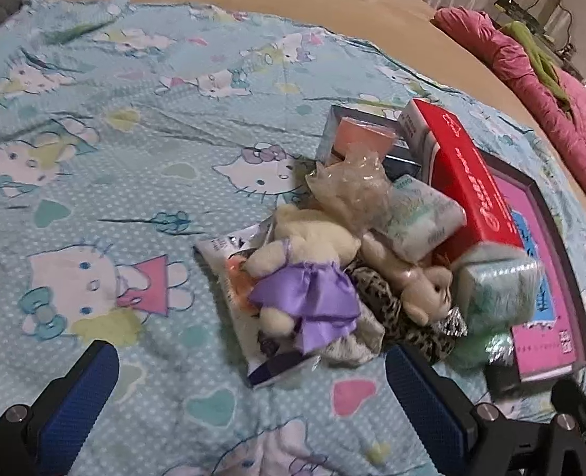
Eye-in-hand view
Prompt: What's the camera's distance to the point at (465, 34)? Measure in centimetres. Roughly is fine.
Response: The point at (465, 34) lies at roughly 91 cm from the camera.

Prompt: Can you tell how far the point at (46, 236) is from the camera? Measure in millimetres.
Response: The point at (46, 236) lies at roughly 188 mm from the camera.

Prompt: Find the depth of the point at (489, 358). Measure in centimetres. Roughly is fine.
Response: The distance between the lens and the point at (489, 358) is 23 cm.

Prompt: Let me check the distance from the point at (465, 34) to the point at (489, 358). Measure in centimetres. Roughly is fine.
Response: The distance of the point at (465, 34) from the point at (489, 358) is about 119 cm.

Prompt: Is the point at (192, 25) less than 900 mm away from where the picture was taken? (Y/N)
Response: Y

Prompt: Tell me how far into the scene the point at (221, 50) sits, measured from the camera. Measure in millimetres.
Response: The distance from the camera to the point at (221, 50) is 408 mm.

